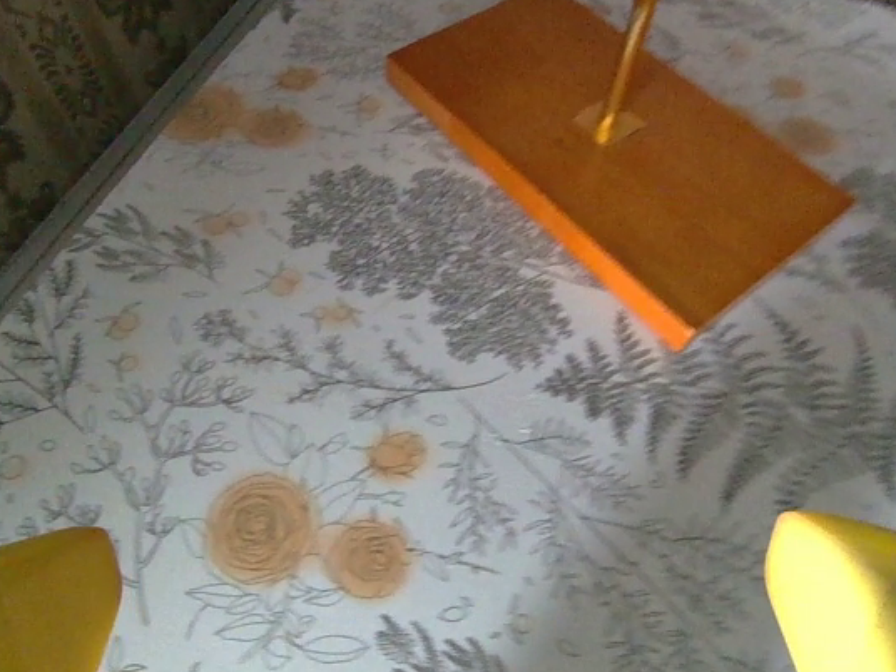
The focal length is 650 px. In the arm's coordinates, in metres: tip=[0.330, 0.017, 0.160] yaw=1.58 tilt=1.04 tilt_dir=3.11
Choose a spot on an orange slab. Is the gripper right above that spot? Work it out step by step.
Orange slab: at (624, 146)
Where the gripper would land: (416, 661)
Gap right in the image ≈ 0.100 m
Gap up in the image ≈ 0.220 m
Image right, in the arm's axes = (cos(yaw), sin(yaw)) = (cos(1.58), sin(1.58)) = (-0.009, 1.000)
Image up, in the arm's axes = (-sin(yaw), cos(yaw)) = (-1.000, -0.009)
Move = gap right × image right + gap up × image up = 0.100 × (-0.009, 1.000) + 0.220 × (-1.000, -0.009) = (-0.221, 0.098) m
Target = tip + move = (0.330, 0.017) + (-0.221, 0.098) = (0.109, 0.115) m
Length of the move = √((-0.221)² + 0.098²) = 0.242 m
Lined up (within 0.02 m)? 0.242 ≥ 0.02, so no
